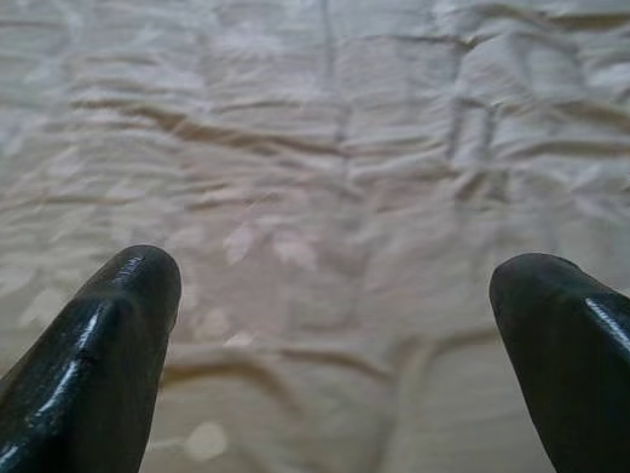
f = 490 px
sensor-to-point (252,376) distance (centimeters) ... 28.4
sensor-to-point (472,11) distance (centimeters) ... 62.3
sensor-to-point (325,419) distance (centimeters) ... 27.2
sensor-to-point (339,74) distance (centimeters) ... 51.3
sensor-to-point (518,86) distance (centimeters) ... 51.7
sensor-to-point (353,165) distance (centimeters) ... 41.9
